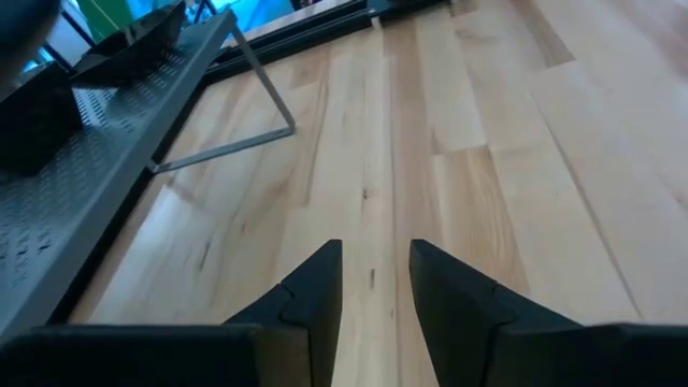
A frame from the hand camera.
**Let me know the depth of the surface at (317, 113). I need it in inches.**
15.8in

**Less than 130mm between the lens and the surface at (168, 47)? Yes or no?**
no

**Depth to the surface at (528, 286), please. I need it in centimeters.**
19.7cm

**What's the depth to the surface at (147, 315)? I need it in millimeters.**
298mm

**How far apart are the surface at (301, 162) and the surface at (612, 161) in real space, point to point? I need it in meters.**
0.254m

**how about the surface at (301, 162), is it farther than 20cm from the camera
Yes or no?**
yes

